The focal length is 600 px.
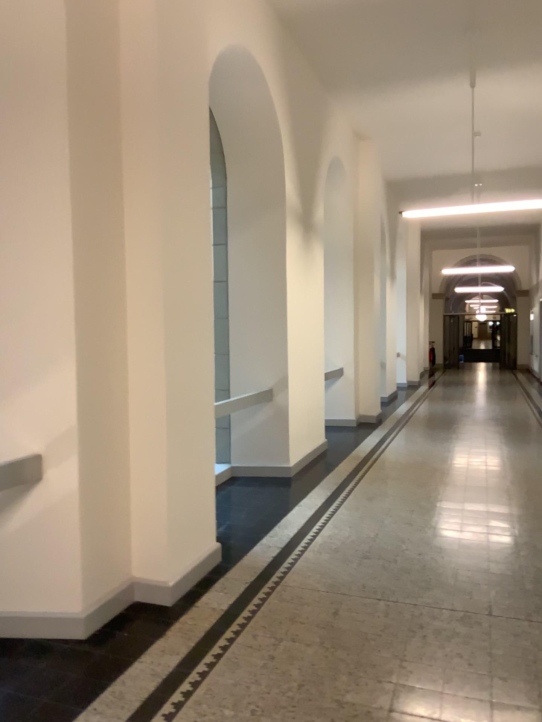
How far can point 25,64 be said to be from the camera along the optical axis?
2.98 metres

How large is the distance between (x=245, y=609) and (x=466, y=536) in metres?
1.94

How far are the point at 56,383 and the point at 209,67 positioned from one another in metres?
2.34

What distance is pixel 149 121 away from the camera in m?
3.33

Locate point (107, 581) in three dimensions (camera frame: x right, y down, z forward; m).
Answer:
(-0.91, 1.23, 3.32)

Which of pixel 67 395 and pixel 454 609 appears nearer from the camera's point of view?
pixel 67 395

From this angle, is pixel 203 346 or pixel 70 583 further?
pixel 203 346

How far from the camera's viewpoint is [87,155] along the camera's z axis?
3.15 meters

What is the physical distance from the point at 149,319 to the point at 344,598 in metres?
1.97

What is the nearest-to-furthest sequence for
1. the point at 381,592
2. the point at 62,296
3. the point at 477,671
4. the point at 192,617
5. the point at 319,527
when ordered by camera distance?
1. the point at 477,671
2. the point at 62,296
3. the point at 192,617
4. the point at 381,592
5. the point at 319,527

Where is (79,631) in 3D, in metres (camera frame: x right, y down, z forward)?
(-1.00, 1.41, 3.09)

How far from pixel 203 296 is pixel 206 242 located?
37 centimetres

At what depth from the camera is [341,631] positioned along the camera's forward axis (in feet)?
10.2

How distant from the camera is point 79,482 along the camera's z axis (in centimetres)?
307

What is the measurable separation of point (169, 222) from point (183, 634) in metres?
2.21

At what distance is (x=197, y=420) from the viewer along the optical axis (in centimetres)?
377

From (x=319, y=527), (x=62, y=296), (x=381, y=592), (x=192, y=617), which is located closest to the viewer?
(x=62, y=296)

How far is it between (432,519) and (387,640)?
77.7 inches

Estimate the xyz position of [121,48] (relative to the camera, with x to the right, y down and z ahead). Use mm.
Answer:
(-833, -1719, 3316)

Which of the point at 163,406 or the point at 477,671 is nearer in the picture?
the point at 477,671

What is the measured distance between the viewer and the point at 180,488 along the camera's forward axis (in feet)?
11.6

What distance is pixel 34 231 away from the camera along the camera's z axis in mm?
3029

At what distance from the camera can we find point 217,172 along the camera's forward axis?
3977mm
